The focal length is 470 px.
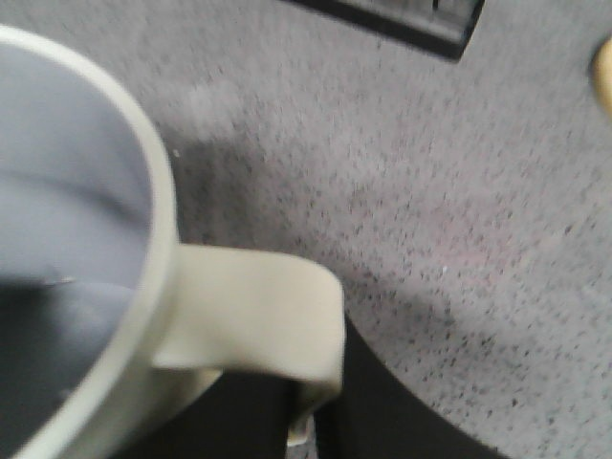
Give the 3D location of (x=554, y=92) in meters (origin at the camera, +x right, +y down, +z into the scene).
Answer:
(0.152, -0.076, 0.288)

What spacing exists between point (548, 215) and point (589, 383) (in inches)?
3.22

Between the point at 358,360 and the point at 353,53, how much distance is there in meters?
0.239

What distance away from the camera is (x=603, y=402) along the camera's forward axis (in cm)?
19.5

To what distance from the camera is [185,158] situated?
234mm

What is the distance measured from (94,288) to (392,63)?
21.1 centimetres

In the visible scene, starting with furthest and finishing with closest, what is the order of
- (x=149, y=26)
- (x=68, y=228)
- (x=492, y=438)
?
(x=149, y=26), (x=492, y=438), (x=68, y=228)

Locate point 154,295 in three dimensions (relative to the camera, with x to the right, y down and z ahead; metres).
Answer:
(-0.024, 0.012, 0.076)

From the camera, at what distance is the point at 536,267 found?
0.733 ft

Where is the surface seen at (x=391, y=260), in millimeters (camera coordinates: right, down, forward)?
(41, 20, 218)

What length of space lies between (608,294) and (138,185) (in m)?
0.215

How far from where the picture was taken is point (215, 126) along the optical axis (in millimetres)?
246

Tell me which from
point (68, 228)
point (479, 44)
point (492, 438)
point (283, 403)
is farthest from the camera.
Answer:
point (479, 44)

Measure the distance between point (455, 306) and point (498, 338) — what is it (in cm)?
2.1

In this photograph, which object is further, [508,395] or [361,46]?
[361,46]

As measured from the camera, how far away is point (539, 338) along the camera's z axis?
0.206 m

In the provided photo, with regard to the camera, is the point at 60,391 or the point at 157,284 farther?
the point at 60,391

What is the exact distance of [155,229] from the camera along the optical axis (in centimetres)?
8.1

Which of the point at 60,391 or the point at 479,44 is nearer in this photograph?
the point at 60,391

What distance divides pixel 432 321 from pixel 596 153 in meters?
0.146

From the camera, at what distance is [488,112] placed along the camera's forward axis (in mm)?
275

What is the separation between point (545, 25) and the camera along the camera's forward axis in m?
0.322

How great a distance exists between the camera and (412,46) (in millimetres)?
295
